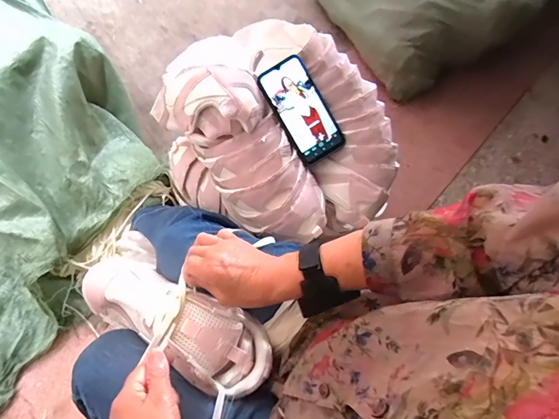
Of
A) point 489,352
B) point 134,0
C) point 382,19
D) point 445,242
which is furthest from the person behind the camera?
point 134,0

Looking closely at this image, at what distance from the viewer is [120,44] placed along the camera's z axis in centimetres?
110.9

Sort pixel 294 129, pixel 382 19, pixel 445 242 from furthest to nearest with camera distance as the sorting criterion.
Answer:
pixel 382 19
pixel 294 129
pixel 445 242

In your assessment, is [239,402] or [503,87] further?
[503,87]

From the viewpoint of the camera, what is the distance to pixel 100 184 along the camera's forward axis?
77.4 centimetres

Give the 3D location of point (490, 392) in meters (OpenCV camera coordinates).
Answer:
(0.112, 0.098, 0.204)

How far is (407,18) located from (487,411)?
1.07 metres

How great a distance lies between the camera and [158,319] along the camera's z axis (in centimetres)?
39.7

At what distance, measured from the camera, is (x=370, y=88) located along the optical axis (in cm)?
66.6

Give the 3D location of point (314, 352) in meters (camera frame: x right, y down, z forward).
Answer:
(0.034, 0.143, 0.367)

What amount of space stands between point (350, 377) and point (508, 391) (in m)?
0.16

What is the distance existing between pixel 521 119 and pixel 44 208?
1.41 metres

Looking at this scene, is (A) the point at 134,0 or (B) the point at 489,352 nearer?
(B) the point at 489,352

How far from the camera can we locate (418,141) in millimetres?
1138

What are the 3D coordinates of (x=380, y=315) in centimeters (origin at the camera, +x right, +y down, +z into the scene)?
(8.7, 9.3, 32.5)

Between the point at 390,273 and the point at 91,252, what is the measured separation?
666mm

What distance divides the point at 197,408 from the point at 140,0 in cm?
126.7

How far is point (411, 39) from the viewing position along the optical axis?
3.411 feet

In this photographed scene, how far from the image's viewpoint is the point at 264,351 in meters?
0.43

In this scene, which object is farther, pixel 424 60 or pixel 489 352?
pixel 424 60

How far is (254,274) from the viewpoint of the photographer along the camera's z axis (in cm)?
38.0

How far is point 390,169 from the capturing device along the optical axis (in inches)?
25.26

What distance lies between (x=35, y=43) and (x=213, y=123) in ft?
1.60
